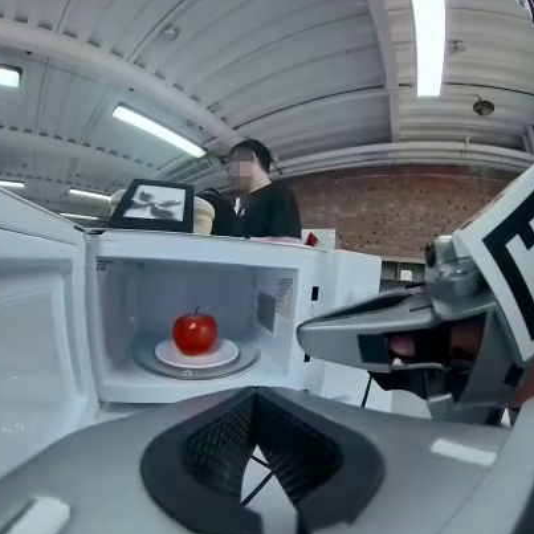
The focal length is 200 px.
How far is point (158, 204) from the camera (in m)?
0.27
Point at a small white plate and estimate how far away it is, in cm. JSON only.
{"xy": [224, 353], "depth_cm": 35.4}
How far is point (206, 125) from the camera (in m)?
1.91
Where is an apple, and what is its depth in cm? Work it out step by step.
Pixel: (195, 331)
Edge pixels: (175, 342), (216, 324)
Apparent size = sqrt((216 - 175)^2 + (342 - 324)^2) = 45 px
Physical size: about 7.6 cm
Distance from the camera = focal length * physical size / apparent size = 200 * 7.6 / 45 = 33.8 cm
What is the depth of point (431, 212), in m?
1.79
